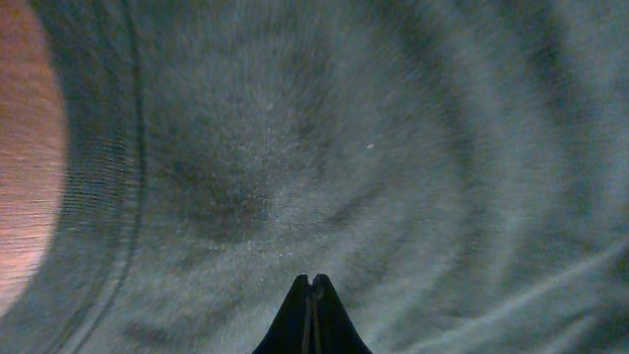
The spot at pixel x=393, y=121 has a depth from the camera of 10.7 cm.
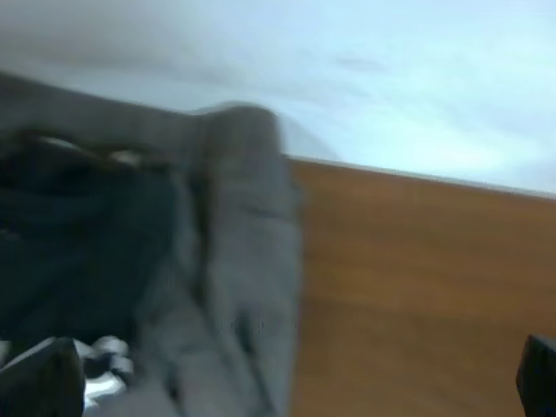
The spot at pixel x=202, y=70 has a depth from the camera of 39.7 cm.
